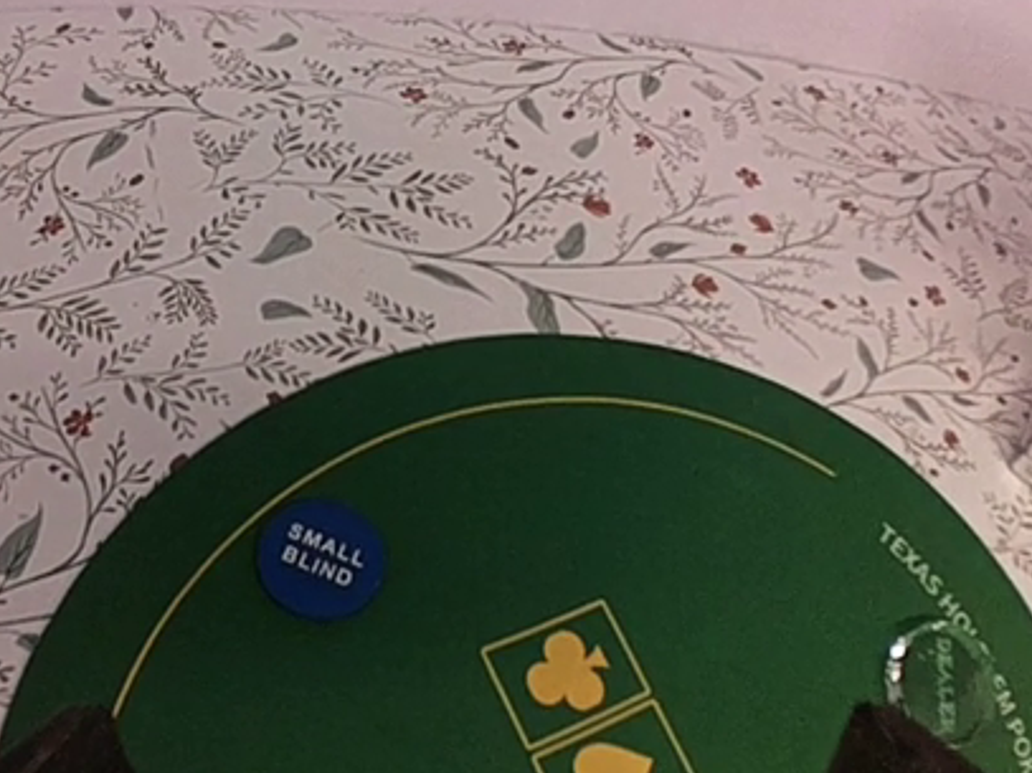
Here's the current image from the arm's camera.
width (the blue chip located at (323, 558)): 1.9 in.
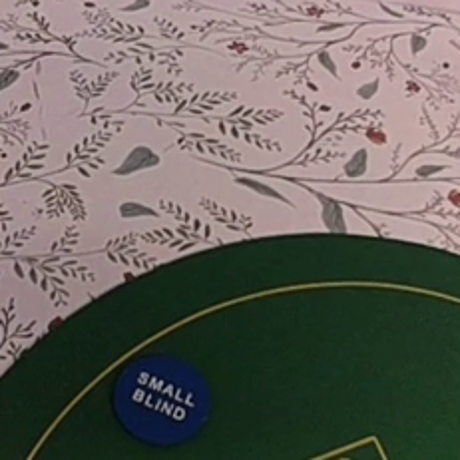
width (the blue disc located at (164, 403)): 1.9 in.
